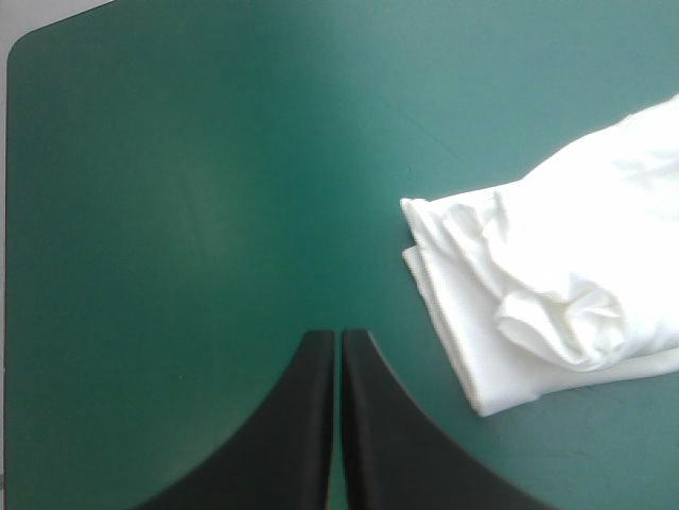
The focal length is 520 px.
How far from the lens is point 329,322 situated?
418 mm

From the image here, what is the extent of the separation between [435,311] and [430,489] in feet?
1.134

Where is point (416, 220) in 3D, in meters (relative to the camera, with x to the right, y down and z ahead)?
(0.066, -0.007, 0.425)

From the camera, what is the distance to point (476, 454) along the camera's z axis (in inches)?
14.33

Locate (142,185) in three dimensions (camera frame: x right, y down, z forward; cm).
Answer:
(-18.4, -4.2, 50.4)

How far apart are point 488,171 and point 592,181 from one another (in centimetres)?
7.6

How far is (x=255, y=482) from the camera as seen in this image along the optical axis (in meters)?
0.063

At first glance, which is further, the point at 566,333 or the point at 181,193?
the point at 181,193

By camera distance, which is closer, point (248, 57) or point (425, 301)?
point (425, 301)

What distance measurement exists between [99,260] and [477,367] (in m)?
0.345

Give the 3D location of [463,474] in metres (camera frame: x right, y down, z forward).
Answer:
(0.016, 0.030, 0.066)

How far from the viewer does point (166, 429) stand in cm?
42.0

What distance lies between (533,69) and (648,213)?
0.497 feet

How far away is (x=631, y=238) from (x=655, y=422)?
0.416 feet

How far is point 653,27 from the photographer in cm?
43.9

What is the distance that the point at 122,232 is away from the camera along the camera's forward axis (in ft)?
1.615

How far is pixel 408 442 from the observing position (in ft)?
0.241

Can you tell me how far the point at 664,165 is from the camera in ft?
1.251

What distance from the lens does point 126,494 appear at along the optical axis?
0.411m

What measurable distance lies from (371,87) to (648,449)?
350mm
